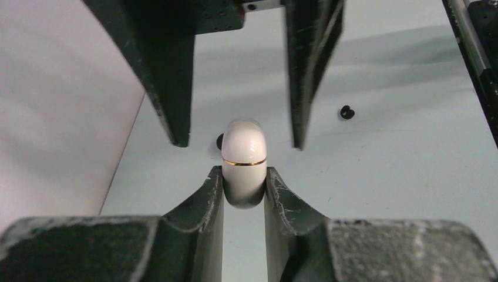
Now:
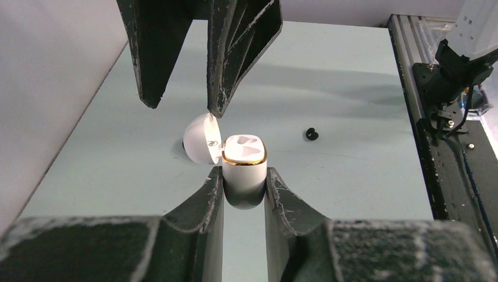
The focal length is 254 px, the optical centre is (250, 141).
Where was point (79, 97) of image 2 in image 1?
[126, 117]
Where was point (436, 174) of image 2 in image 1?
out of view
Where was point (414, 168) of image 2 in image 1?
[480, 132]
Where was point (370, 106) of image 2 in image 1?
[415, 67]
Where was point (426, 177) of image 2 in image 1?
[496, 140]
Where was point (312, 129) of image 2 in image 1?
[346, 107]
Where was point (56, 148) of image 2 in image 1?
[115, 164]
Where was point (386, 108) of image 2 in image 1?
[435, 66]
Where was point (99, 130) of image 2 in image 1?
[146, 143]
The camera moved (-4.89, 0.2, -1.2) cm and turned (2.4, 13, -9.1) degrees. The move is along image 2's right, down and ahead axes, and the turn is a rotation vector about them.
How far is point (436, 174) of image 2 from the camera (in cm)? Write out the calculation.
Same point in image 1: out of view, so can't triangulate
Estimated depth ~ 46.3 cm
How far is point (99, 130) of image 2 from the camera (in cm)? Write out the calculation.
Same point in image 1: (146, 143)
Lens distortion: small
With the camera's turn undone = (146, 143) rotated by (-2.4, -13, 9.1) degrees = (71, 131)
Disparity in x = 71 - 99 = -28 px
Pixels from centre = 71 - 250 = -179 px
Depth = (focal length * move right - pixels from centre * move ahead) / disparity = (254 * (-4.89) - (-179) * (-1.2)) / (-28) = (-1242.06 - 214.8) / (-28) = -1456.86 / (-28) = 52.0 cm
